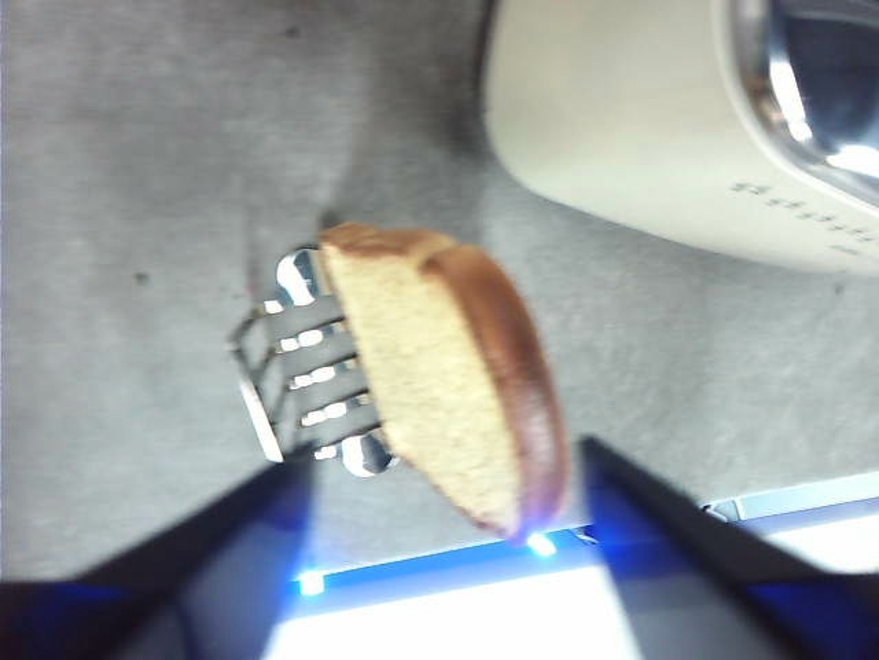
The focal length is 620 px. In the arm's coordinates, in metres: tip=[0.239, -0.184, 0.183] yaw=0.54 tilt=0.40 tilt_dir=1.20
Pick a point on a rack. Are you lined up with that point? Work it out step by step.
Rack: pixel (295, 373)
Going straight down, the gripper lands at: (335, 347)
Offset right in the picture ≈ -0.019 m
Offset up in the picture ≈ -0.012 m
Picture right, in the arm's axes = (cos(yaw), sin(yaw)) = (cos(0.54), sin(0.54)) = (0.858, 0.514)
Picture up, in the arm's axes = (-sin(yaw), cos(yaw)) = (-0.514, 0.858)
Move = offset right * picture right + offset up * picture up = -0.019 * (0.858, 0.514) + (-0.012) * (-0.514, 0.858) = (-0.010, -0.020) m
New position = tip + move = (0.239, -0.184) + (-0.010, -0.020) = (0.229, -0.204) m
Distance to move = sqrt((-0.010)^2 + (-0.020)^2) = 0.022 m
Lined up (within 0.02 m)? 0.022 >= 0.02, so no
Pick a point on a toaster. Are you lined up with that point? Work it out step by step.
Toaster: pixel (618, 124)
Going straight down, the gripper lands at: (335, 347)
Offset right in the picture ≈ 0.073 m
Offset up in the picture ≈ 0.082 m
Picture right, in the arm's axes = (cos(yaw), sin(yaw)) = (cos(0.54), sin(0.54)) = (0.858, 0.514)
Picture up, in the arm's axes = (-sin(yaw), cos(yaw)) = (-0.514, 0.858)
Move = offset right * picture right + offset up * picture up = 0.073 * (0.858, 0.514) + 0.082 * (-0.514, 0.858) = (0.020, 0.108) m
New position = tip + move = (0.239, -0.184) + (0.020, 0.108) = (0.259, -0.076) m
Distance to move = sqrt(0.020^2 + 0.108^2) = 0.110 m
Lined up (within 0.02 m)? 0.110 >= 0.02, so no
